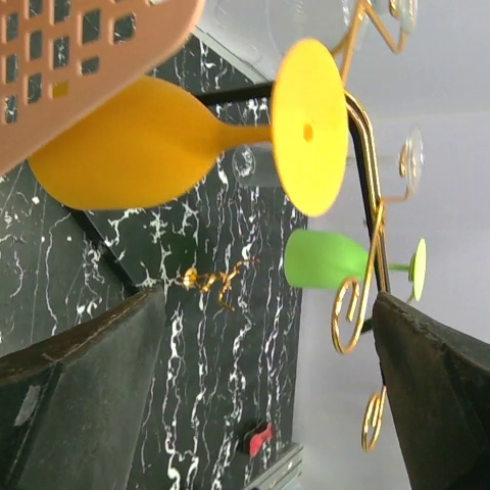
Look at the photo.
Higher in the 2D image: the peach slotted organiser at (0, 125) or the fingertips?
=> The peach slotted organiser at (0, 125)
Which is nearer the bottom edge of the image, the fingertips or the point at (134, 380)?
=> The point at (134, 380)
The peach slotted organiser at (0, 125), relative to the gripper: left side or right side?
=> Left
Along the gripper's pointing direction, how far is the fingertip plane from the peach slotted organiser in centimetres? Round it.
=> Around 9 centimeters
